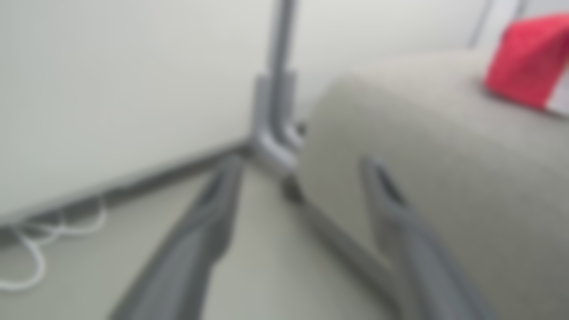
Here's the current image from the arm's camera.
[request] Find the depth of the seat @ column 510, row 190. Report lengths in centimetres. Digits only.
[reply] 29.2
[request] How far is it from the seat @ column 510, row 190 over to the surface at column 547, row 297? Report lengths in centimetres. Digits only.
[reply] 10.5
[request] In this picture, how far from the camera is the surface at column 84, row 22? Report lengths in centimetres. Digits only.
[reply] 42.3
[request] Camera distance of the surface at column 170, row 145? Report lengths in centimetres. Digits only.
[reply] 62.1
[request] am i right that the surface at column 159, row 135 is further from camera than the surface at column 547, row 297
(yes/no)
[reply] yes
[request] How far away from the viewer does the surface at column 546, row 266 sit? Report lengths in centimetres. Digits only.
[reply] 27.4
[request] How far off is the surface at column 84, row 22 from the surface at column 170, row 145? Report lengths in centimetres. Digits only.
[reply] 25.6
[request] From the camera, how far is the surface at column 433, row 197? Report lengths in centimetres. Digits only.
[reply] 35.0
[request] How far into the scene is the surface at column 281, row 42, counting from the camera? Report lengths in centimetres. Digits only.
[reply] 67.5
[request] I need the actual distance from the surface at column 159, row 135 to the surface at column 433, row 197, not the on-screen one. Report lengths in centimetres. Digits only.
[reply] 47.5
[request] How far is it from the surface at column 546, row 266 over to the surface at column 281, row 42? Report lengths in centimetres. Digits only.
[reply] 59.4
